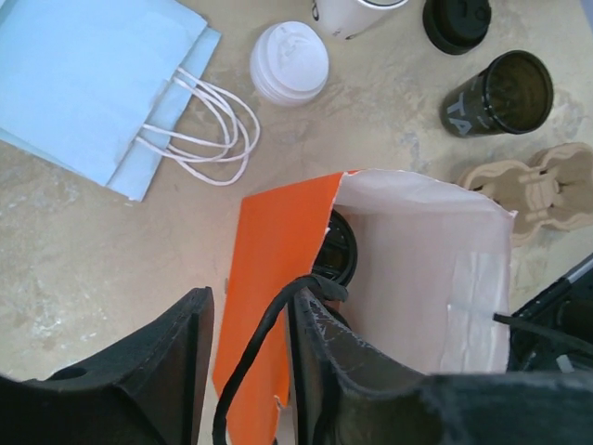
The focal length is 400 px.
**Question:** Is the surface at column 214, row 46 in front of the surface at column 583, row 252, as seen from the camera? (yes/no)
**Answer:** yes

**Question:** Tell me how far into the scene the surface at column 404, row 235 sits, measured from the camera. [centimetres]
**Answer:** 32.4 centimetres

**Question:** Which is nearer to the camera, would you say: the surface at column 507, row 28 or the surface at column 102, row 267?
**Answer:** the surface at column 102, row 267

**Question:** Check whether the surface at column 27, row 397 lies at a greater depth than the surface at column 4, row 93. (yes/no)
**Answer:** no

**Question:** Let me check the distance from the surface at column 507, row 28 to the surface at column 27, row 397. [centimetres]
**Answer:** 66.9 centimetres

